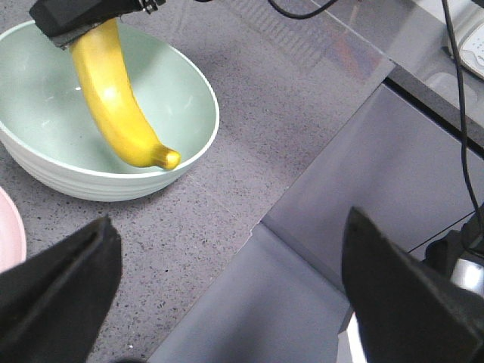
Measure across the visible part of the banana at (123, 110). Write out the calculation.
True size ~ 11.4 cm
Opposite edges: (87, 33), (150, 166)
Size in pixels = sqrt((150 - 87)**2 + (166 - 33)**2) = 147 px
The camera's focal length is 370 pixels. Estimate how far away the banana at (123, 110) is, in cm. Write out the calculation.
Distance = focal length * true size / size in pixels = 370 * 11.4 / 147 = 28.7 cm
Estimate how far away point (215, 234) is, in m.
0.388
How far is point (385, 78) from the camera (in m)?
0.850
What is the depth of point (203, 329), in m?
1.035
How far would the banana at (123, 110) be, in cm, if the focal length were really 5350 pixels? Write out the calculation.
Distance = focal length * true size / size in pixels = 5350 * 11.4 / 147 = 414.9 cm
